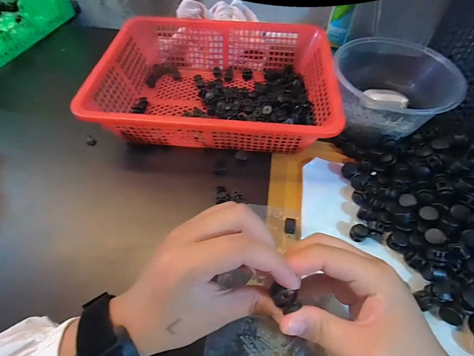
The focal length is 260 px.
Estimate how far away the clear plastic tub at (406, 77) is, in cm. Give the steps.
Opposite edges: (339, 86), (468, 86)
True size ≈ 16.6 cm
Size in the image = 468 − 339 = 129 px
Distance from the camera = focal length × true size ÷ size in the image = 260 × 16.6 ÷ 129 = 33.5 cm
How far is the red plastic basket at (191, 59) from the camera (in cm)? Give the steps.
Opposite edges: (70, 102), (345, 115)
True size ≈ 38.4 cm
Size in the image = √((345 − 70)² + (115 − 102)²) = 275 px
Distance from the camera = focal length × true size ÷ size in the image = 260 × 38.4 ÷ 275 = 36.3 cm
